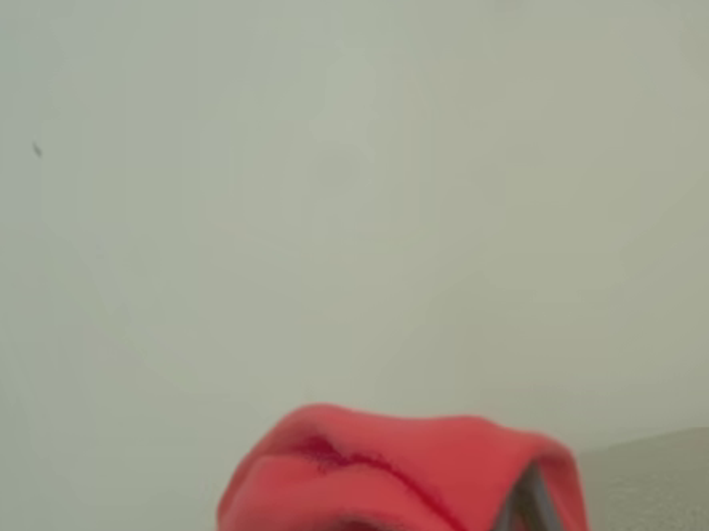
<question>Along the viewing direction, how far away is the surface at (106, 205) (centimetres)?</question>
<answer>The camera is 58.6 cm from the surface at (106, 205).</answer>
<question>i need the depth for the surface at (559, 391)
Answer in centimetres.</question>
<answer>It's about 65.4 cm away.</answer>
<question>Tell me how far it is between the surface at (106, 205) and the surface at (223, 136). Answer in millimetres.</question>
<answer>Around 90 mm, point to point.</answer>
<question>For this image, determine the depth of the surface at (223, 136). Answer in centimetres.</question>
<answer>About 59.0 cm.</answer>
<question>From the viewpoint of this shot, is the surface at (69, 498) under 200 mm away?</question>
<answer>no</answer>
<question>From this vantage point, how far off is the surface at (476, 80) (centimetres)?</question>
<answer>Around 60.8 cm.</answer>
